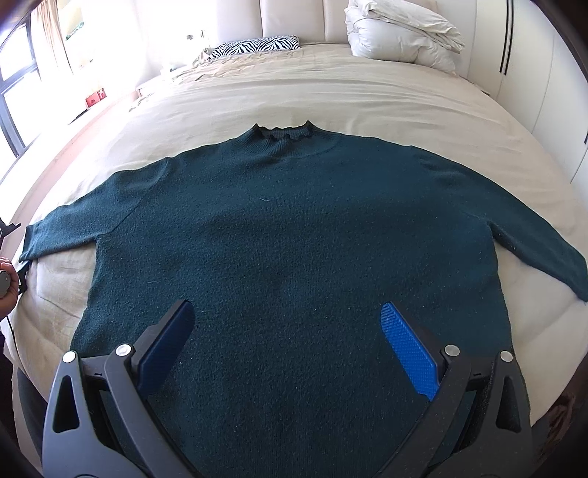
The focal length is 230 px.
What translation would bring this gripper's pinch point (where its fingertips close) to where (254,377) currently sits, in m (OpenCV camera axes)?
(-0.026, 0.073, 0.022)

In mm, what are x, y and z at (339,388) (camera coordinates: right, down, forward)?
(40, 115, 141)

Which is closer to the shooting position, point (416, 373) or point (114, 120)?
point (416, 373)

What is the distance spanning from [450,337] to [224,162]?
34.9 centimetres

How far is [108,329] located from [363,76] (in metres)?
0.885

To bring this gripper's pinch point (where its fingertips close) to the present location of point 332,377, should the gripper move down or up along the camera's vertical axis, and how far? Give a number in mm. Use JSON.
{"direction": "down", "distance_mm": 72}

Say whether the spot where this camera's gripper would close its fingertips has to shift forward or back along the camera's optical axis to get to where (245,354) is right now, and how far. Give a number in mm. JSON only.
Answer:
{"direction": "forward", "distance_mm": 34}

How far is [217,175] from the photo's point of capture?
0.993 ft

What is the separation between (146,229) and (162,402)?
198 millimetres

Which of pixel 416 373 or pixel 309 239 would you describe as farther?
pixel 309 239

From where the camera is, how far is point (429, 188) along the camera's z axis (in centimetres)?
26.2

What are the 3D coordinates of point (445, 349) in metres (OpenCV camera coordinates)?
(0.060, 0.043, 0.062)

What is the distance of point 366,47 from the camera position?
80.5cm

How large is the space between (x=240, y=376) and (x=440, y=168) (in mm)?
380

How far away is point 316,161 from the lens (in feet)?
1.000

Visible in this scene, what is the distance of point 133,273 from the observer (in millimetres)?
211

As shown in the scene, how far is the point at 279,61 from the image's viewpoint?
0.807 m

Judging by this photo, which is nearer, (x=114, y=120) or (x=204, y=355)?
(x=204, y=355)

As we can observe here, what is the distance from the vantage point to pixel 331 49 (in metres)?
0.997

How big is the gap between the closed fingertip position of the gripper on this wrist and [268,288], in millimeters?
72

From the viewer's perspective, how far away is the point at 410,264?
20.0 centimetres

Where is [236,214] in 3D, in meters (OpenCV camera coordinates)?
(-0.055, -0.023, 0.246)

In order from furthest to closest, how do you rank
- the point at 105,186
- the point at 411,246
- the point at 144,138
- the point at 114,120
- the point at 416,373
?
the point at 114,120, the point at 144,138, the point at 105,186, the point at 411,246, the point at 416,373

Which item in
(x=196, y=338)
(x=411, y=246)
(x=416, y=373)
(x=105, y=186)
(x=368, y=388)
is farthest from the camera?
(x=105, y=186)

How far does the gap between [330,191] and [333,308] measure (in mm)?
140

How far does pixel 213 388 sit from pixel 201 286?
96 mm

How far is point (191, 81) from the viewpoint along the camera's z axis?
0.732m
